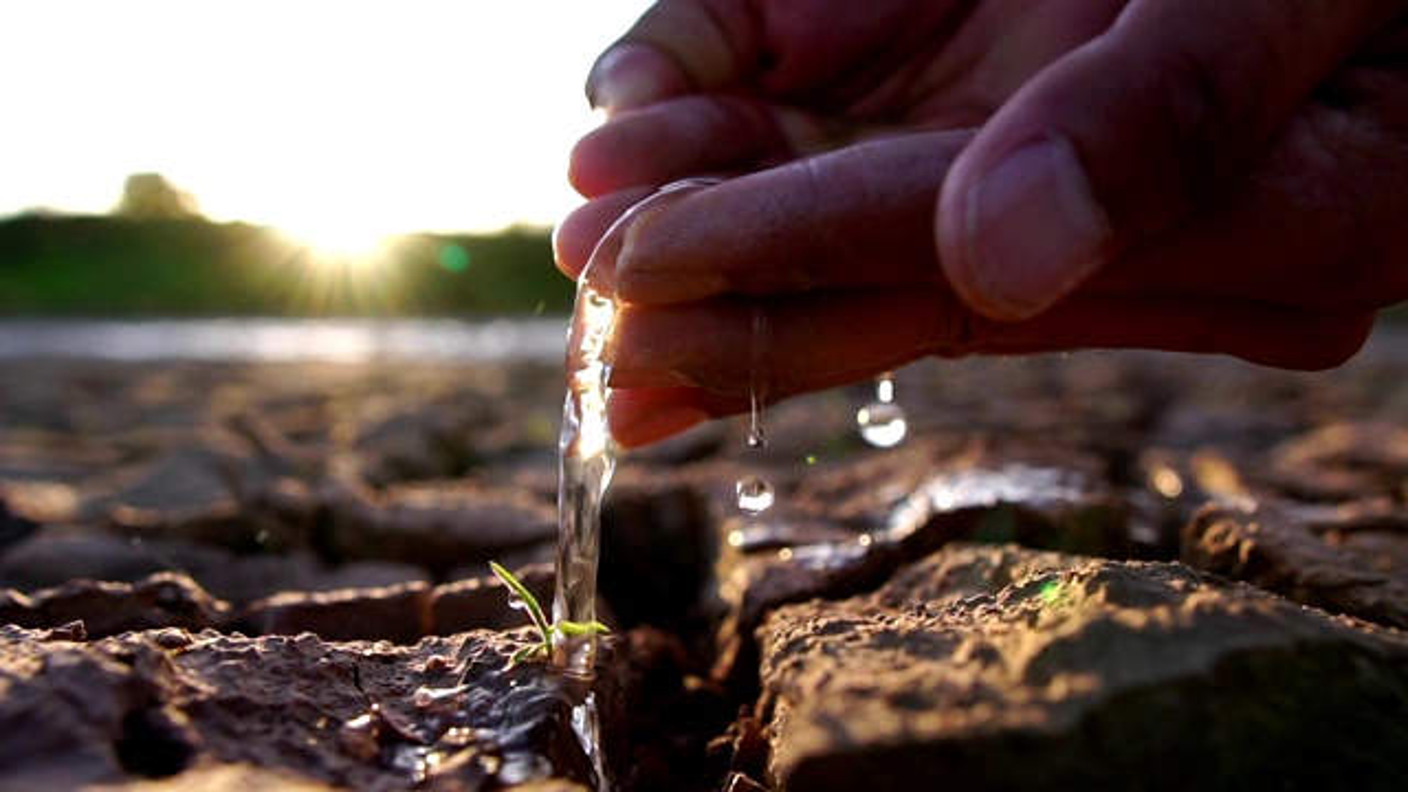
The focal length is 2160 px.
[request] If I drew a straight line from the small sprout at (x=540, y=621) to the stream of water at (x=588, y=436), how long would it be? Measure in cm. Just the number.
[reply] 5.7
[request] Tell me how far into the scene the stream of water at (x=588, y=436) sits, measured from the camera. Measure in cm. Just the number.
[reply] 45.0
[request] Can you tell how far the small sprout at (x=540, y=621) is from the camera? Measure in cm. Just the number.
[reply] 40.5
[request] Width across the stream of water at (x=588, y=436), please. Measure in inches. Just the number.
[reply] 0.4
